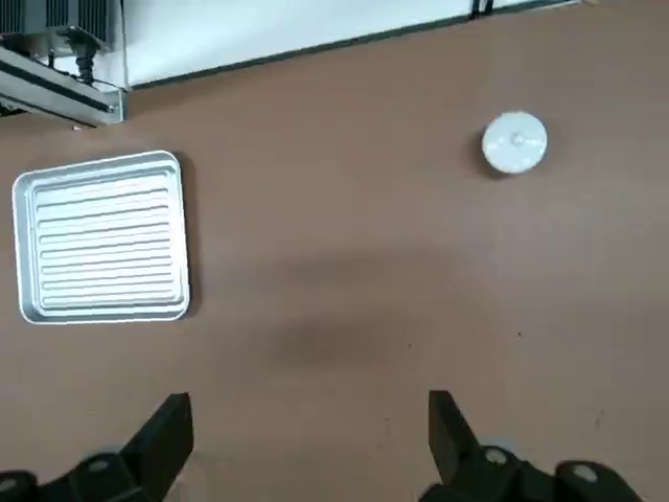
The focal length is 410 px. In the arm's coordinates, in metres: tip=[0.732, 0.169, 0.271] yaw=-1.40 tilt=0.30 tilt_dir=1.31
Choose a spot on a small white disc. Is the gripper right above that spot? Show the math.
Small white disc: at (514, 138)
Going straight down, the gripper lands at: (398, 308)
Error right in the picture ~ 0.104 m
Error up in the picture ~ 0.151 m
Picture right, in the arm's axes = (cos(yaw), sin(yaw)) = (cos(-1.40), sin(-1.40)) = (0.170, -0.985)
Picture up, in the arm's axes = (-sin(yaw), cos(yaw)) = (0.985, 0.170)
Move = error right * picture right + error up * picture up = 0.104 * (0.170, -0.985) + 0.151 * (0.985, 0.170) = (0.166, -0.077) m
Goal = tip + move = (0.732, 0.169) + (0.166, -0.077) = (0.898, 0.092) m
Distance to move = sqrt(0.166**2 + (-0.077)**2) = 0.183 m
Lined up (within 0.02 m)? 0.183 >= 0.02, so no
